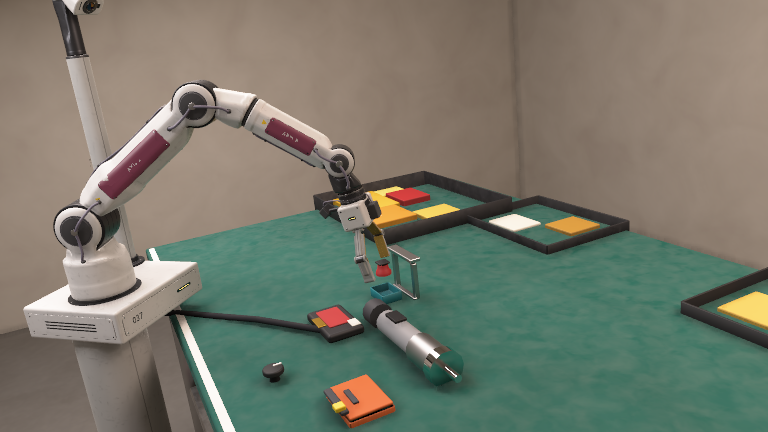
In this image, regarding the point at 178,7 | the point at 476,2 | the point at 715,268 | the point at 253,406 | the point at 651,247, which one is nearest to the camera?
the point at 253,406

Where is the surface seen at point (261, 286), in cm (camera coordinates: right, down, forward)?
(-34.7, 20.0, 174.5)

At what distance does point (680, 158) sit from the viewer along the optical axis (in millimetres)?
3530

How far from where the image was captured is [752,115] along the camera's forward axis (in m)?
3.09

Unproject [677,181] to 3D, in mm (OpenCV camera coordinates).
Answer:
(1707, -201, 3583)

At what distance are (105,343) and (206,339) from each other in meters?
0.24

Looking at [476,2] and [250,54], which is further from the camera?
[476,2]

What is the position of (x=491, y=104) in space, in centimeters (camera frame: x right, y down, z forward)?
(81.2, -84.2, 465.3)

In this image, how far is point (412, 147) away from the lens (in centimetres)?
443.2

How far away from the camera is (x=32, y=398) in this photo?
278.6 centimetres

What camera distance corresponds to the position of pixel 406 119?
171.76 inches

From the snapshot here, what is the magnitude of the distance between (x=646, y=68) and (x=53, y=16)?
3.32 meters

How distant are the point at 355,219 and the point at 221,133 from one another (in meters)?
2.63

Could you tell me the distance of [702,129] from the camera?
336.3cm

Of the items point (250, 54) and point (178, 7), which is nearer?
point (178, 7)

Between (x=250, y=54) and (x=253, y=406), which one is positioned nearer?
(x=253, y=406)

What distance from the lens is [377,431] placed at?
1.05 meters

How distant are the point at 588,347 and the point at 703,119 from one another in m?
2.60

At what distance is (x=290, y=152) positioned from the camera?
4.593ft

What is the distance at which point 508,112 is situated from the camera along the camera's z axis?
15.545 ft

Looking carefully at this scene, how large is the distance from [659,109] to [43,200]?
355.8 cm

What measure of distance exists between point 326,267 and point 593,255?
762 millimetres

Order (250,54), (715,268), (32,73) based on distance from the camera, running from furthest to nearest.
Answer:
(250,54) > (32,73) > (715,268)
